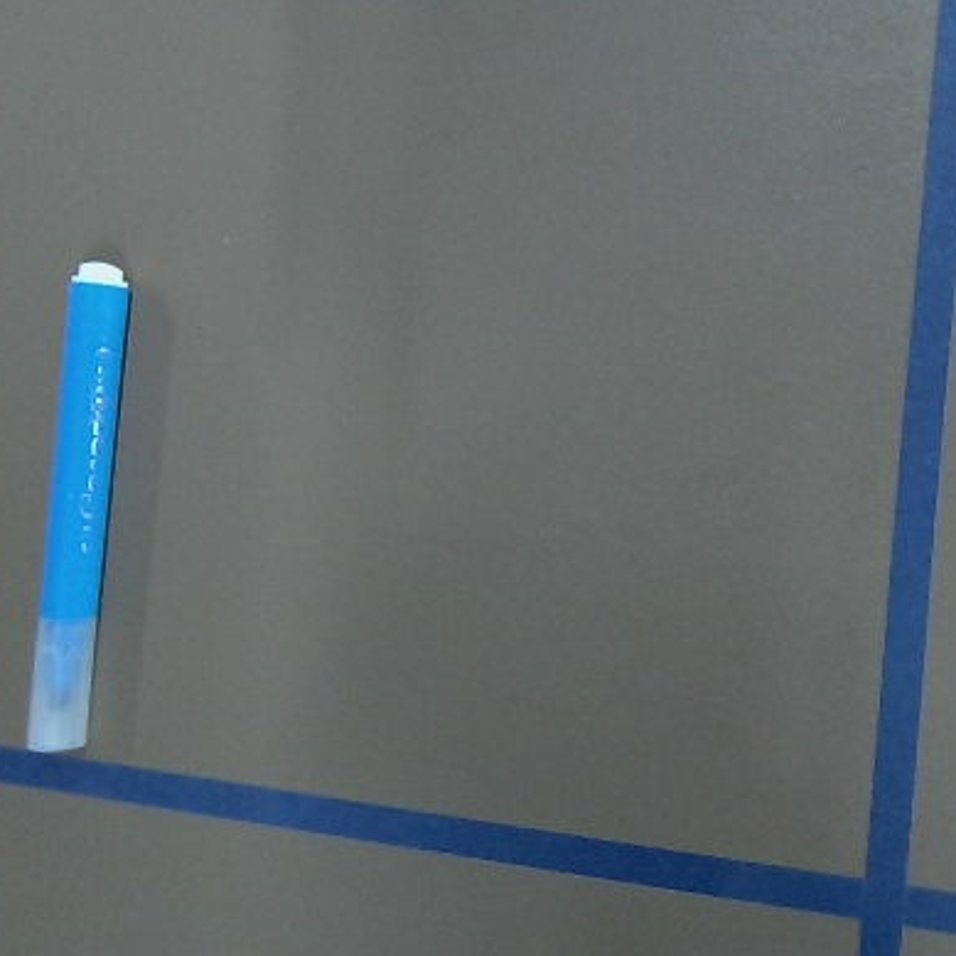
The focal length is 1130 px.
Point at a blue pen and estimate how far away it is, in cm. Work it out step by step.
Location: (99, 293)
Opposite edges: (56, 750), (102, 263)
Apparent span = √((102 - 56)² + (750 - 263)²) = 489 px
True span ≈ 13.6 cm
Depth = focal length × true span / apparent span = 1130 × 13.6 / 489 = 31.4 cm
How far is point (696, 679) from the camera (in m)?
0.293
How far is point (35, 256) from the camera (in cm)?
33.2
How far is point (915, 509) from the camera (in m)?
0.288
